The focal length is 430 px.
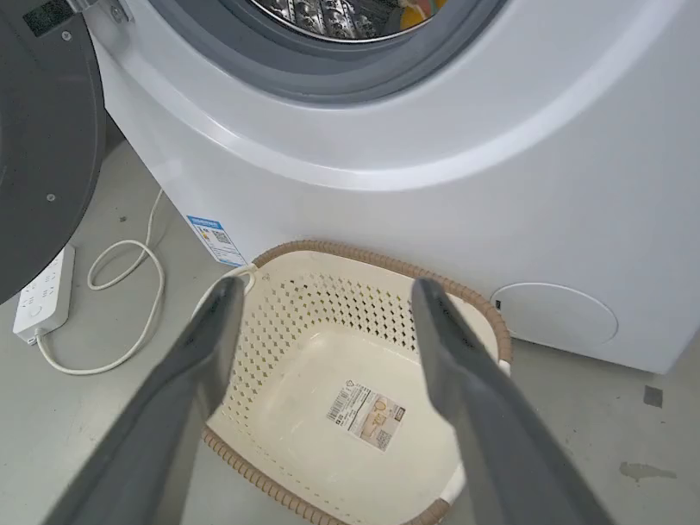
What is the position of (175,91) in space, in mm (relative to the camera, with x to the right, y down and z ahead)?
(-184, -180, 431)

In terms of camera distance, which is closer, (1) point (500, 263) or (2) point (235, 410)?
(1) point (500, 263)

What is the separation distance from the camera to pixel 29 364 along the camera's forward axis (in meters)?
0.696

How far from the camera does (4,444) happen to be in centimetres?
59.5

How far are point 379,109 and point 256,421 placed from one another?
0.387 m

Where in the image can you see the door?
(23, 175)

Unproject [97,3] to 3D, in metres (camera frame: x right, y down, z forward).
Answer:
(-0.235, -0.243, 0.371)

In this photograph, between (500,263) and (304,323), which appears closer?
(500,263)

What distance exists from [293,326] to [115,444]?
1.653ft

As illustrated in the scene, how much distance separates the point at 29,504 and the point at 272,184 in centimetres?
54.7

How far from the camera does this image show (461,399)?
8.1cm

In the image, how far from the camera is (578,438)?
1.453 ft

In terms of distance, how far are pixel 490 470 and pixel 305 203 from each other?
0.407m

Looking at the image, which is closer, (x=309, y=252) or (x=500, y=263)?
(x=500, y=263)

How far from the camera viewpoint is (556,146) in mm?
290

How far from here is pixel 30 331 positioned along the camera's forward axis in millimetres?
719

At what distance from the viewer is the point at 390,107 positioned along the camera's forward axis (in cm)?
34.2

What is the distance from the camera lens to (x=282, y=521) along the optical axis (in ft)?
1.466
